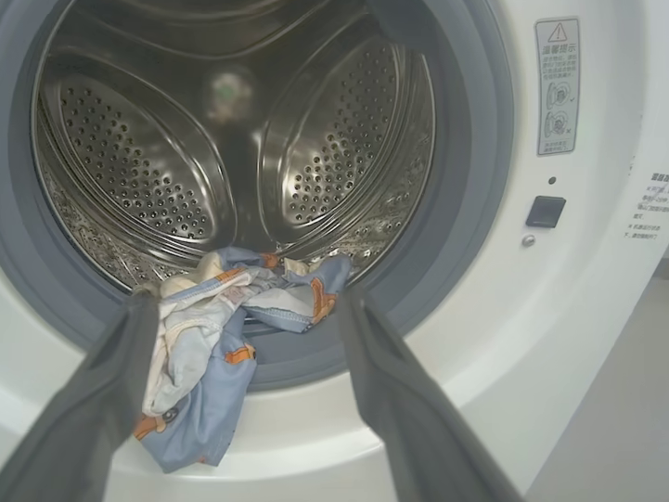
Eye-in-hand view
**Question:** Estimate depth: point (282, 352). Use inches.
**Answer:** 14.0 inches, roughly.

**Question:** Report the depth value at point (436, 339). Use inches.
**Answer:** 14.6 inches from the camera.

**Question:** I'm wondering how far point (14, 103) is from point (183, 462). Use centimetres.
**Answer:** It comes to 25.5 centimetres.

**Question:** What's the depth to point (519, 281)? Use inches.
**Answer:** 14.2 inches from the camera.

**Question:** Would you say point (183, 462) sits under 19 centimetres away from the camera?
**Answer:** no

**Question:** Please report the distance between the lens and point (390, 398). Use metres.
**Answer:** Depth: 0.080 metres.

